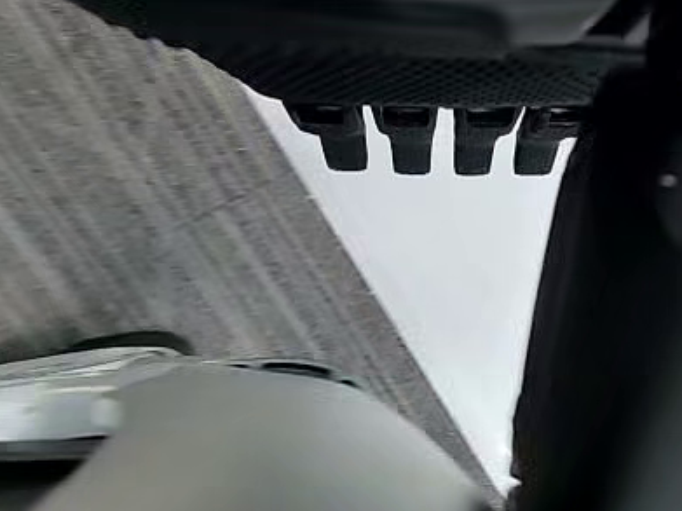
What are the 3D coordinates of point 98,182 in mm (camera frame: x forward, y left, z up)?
(584, 237, 73)

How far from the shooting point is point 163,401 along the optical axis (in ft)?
0.335

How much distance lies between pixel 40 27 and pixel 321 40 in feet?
2.050

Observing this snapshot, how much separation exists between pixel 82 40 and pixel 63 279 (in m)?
0.242

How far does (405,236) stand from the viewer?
1.656ft

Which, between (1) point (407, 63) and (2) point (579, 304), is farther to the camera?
(1) point (407, 63)

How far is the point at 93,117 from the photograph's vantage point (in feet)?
1.934

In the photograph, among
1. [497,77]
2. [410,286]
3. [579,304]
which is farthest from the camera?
[410,286]

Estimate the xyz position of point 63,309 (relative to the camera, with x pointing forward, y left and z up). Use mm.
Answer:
(563, 259, -52)

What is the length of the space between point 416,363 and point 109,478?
2.022 feet

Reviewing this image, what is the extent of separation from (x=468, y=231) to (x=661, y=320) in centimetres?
38.4

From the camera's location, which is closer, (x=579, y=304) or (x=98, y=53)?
(x=579, y=304)

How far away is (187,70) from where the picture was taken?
622 mm

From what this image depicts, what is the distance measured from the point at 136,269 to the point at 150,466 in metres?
0.532

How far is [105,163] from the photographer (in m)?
0.589

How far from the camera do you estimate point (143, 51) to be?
0.609 meters

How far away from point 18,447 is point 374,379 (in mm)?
587

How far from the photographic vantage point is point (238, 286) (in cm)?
61.4

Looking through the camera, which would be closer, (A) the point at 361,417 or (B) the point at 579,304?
(B) the point at 579,304

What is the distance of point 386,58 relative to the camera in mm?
73

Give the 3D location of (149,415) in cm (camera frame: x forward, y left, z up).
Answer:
(9.8, 3.2, -2.8)

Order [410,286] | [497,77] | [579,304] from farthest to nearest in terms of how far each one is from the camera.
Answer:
[410,286] → [497,77] → [579,304]

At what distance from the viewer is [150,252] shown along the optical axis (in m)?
0.591
